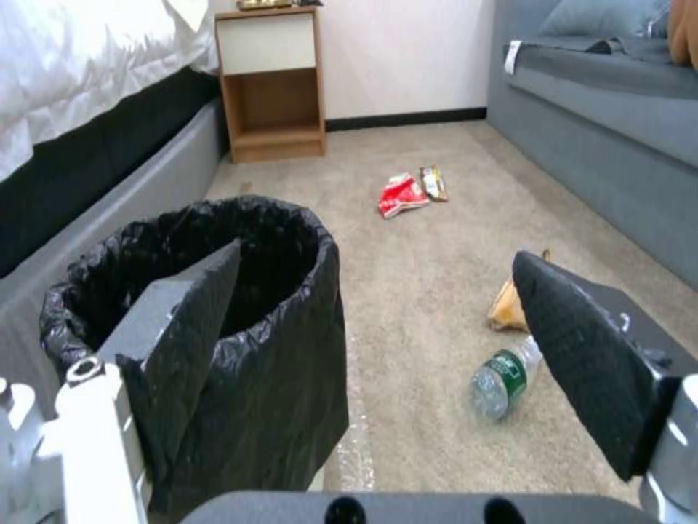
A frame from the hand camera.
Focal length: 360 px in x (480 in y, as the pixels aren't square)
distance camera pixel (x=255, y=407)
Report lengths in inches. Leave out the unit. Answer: 10.7
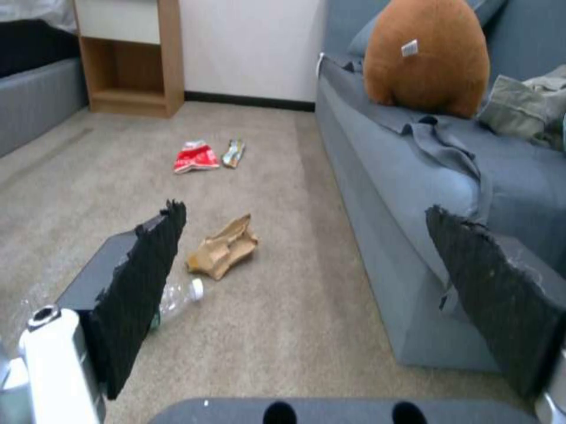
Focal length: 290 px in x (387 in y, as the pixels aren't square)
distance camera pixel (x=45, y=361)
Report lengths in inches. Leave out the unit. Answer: 2.2
